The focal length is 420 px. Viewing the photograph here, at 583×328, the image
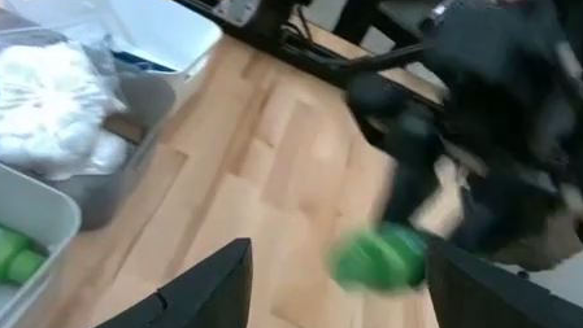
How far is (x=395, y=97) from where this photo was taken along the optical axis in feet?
0.837

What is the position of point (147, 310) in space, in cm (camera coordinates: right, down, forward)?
(-2.3, 2.4, 6.7)

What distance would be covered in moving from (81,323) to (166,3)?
367 millimetres

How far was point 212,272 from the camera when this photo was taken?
83mm

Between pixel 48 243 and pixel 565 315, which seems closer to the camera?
pixel 565 315

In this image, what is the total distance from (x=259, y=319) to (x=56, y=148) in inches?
8.52

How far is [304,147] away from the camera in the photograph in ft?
1.803

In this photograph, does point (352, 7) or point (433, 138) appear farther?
point (352, 7)

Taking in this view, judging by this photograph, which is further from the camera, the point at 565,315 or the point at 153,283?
the point at 153,283

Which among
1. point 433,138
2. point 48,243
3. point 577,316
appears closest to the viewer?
point 577,316

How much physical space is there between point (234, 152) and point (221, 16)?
0.275 metres

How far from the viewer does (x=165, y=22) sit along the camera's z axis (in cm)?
52.1

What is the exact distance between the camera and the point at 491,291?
0.243 ft

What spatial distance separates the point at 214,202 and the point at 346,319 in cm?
17.3

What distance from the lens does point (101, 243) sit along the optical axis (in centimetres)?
35.3

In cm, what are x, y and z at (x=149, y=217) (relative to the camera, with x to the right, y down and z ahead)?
(-13.0, 4.9, 38.9)

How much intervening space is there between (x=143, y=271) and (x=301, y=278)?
14.6 centimetres

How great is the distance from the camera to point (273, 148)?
52.3cm

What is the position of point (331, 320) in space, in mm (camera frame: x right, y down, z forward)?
(38, 147, 385)

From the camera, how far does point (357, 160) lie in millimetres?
576

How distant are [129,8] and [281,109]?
225 millimetres

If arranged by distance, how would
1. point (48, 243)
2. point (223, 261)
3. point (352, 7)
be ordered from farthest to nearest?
point (352, 7)
point (48, 243)
point (223, 261)

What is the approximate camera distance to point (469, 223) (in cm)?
19.6
